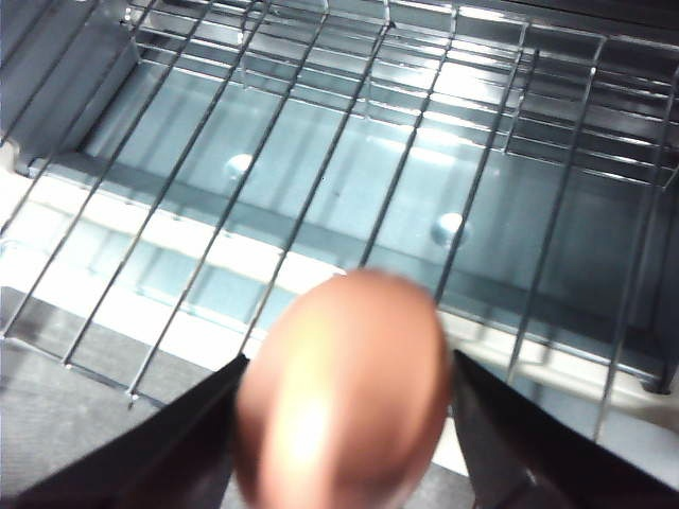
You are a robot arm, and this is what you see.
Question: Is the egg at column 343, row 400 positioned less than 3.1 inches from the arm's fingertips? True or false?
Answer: True

